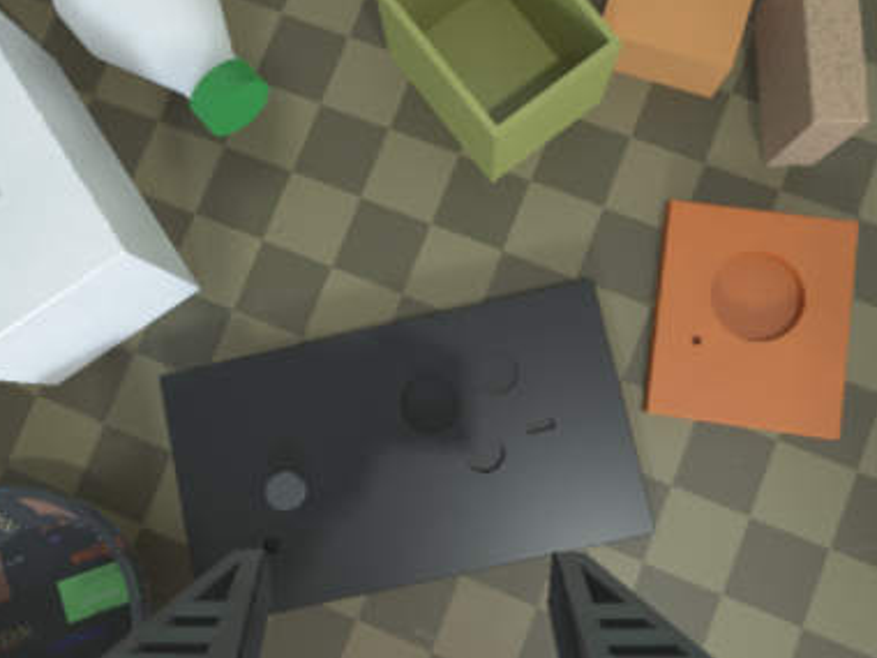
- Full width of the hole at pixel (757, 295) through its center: 3.8 cm
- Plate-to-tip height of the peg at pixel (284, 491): 0.6 cm
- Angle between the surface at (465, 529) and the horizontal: 0°
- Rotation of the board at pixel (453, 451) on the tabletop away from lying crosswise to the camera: 12°
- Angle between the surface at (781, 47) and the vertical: 0°
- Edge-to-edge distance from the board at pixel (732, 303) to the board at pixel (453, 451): 0.8 cm
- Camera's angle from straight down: 7°
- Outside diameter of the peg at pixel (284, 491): 1.5 cm
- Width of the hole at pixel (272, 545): 0.7 cm
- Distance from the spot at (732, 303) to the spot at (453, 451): 13.2 cm
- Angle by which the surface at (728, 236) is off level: 0°
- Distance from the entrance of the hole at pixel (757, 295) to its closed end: 0.7 cm
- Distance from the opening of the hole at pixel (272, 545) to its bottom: 0.6 cm
